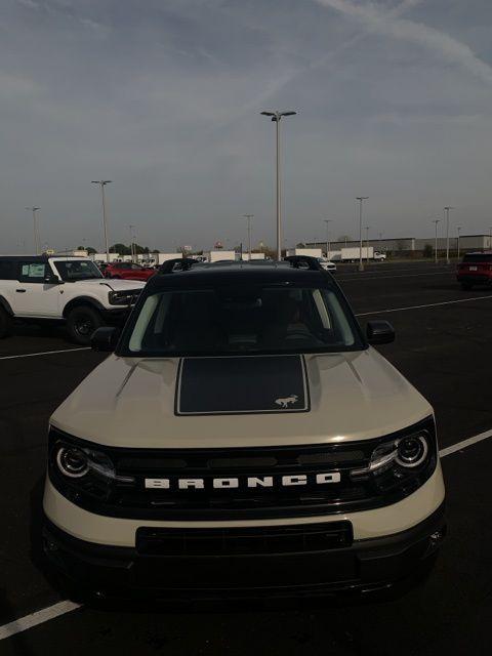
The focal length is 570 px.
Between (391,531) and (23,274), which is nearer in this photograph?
(391,531)

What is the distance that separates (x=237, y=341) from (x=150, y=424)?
138 centimetres

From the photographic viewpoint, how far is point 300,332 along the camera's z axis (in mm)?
3848

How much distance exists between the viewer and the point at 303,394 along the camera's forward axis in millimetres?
2680

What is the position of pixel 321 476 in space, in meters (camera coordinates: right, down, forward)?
(0.30, 0.59, 2.29)

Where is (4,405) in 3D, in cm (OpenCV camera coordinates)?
(-292, 94, 691)

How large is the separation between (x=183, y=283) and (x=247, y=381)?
4.84 feet

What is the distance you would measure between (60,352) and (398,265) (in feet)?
227

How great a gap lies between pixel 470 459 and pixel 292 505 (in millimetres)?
3081

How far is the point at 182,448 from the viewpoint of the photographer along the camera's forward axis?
228 cm

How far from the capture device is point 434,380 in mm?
7961

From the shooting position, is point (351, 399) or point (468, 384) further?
point (468, 384)

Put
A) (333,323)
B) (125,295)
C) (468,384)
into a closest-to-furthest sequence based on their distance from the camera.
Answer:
(333,323)
(468,384)
(125,295)

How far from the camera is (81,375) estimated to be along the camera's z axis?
28.3 feet

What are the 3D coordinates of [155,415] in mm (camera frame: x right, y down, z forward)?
(-398, 384, 2502)

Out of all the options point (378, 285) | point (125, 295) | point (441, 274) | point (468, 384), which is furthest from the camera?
point (441, 274)

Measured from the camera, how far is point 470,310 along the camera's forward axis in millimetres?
17984

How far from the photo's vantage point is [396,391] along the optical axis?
280 centimetres

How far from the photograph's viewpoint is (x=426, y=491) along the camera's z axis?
244cm

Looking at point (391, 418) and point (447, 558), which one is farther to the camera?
point (447, 558)

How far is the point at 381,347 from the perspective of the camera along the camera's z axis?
10766 millimetres

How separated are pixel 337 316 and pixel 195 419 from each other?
1773 mm

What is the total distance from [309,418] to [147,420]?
69 cm
